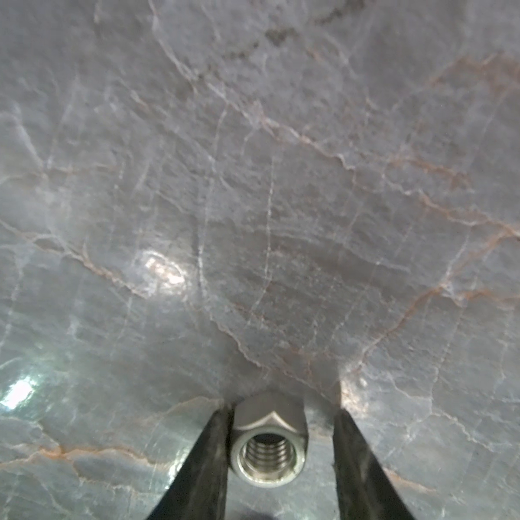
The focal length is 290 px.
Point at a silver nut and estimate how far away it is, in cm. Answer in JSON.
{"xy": [268, 445], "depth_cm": 9.7}
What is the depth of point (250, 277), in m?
0.09
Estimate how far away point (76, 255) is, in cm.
8.2
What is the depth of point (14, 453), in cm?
9.9
